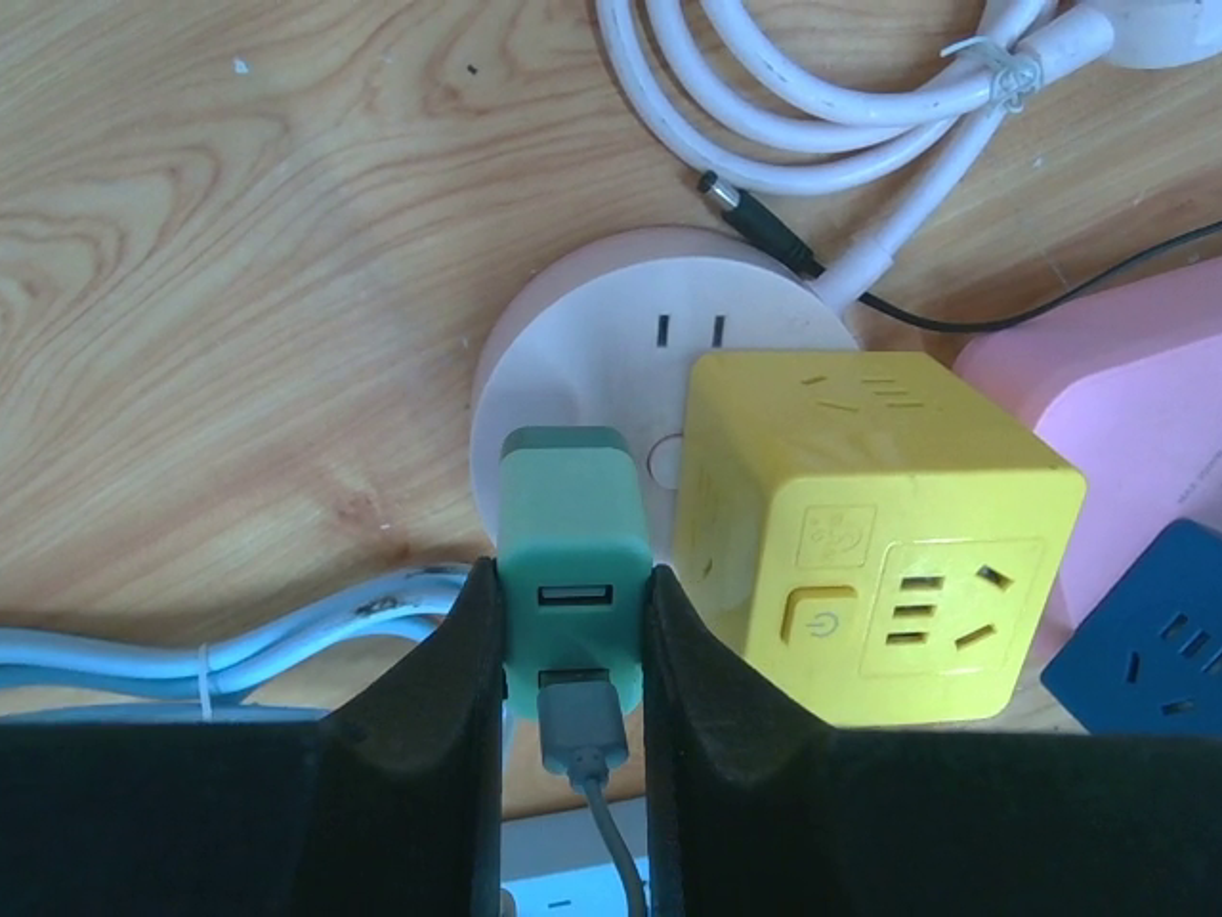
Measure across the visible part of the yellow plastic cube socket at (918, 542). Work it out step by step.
Physical size ≈ 7.6 cm
Opposite edges: (676, 522), (1062, 554)
Size in pixels = √((1062 − 676)² + (554 − 522)²) = 387 px
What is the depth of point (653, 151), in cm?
19.4
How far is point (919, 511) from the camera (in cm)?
14.1
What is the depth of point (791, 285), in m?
0.184
